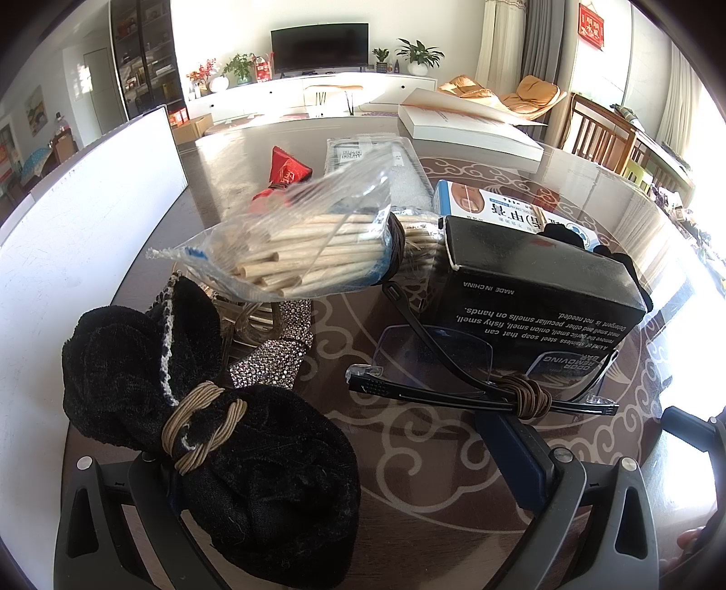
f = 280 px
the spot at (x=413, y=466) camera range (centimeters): 10.5
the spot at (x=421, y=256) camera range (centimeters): 10.3
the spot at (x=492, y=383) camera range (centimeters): 10.3
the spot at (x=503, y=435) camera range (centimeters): 8.4
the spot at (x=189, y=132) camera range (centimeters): 182.1
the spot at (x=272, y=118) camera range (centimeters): 198.0
